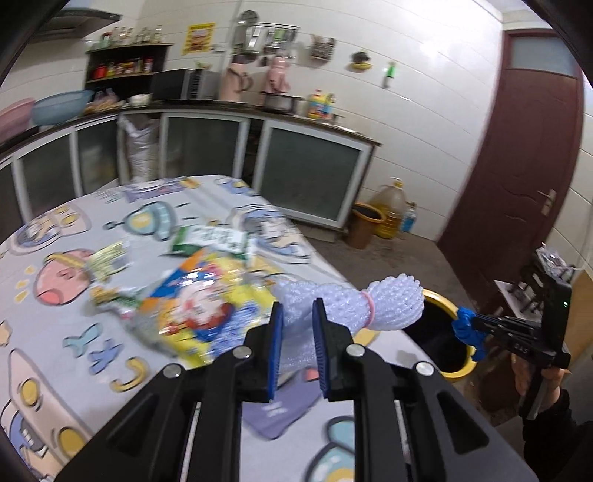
Which one is farther, camera-wise: the spot at pixel (361, 238) or the yellow snack bag? Tell me briefly. -> The farther one is the spot at pixel (361, 238).
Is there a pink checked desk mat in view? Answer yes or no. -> no
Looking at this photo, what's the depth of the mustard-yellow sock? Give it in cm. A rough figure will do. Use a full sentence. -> I can't answer that: there isn't a mustard-yellow sock in the photo.
camera to the small yellow-green wrapper distance pls
Give it in cm. A rough figure will do. Tell me briefly. -> 26 cm, roughly.
At which pixel can you see any bin, and how far away, in cm? -> (441, 315), 52 cm
At which pixel can you see a green-white packet, and how far away, in cm? -> (211, 241), 38 cm
I need to know if the spot at pixel (467, 154) is closer than 300 cm to the camera. Answer yes or no. -> yes
